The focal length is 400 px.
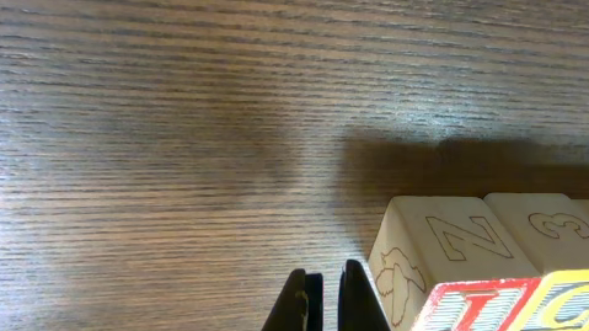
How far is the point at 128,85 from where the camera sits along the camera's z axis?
85 millimetres

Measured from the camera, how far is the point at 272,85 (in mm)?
89

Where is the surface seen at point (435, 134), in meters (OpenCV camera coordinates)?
(0.037, -0.008, 0.103)

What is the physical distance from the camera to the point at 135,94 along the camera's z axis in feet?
0.28

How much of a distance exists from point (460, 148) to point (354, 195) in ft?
0.10

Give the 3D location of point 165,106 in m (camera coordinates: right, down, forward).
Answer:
(-0.028, -0.013, 0.089)

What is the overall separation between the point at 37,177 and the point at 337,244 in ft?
0.26

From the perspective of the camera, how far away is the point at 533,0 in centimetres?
8.4

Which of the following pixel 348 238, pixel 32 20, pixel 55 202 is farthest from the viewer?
pixel 348 238

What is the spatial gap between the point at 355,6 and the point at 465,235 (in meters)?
0.07

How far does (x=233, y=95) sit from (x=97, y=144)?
0.03m

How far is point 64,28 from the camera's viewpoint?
7.7cm

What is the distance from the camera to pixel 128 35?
0.08m

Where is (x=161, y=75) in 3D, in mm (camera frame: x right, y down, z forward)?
(-28, -19, 85)

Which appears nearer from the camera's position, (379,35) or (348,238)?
(379,35)

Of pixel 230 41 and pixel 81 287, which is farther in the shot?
pixel 81 287

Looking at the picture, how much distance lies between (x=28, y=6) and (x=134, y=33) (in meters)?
0.02

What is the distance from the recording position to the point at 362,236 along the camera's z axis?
0.12 m

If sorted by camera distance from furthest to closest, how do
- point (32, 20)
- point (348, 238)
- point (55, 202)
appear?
point (348, 238), point (55, 202), point (32, 20)

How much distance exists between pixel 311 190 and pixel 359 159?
0.050 ft

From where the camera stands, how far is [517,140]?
0.352 ft

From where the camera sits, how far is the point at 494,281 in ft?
0.31
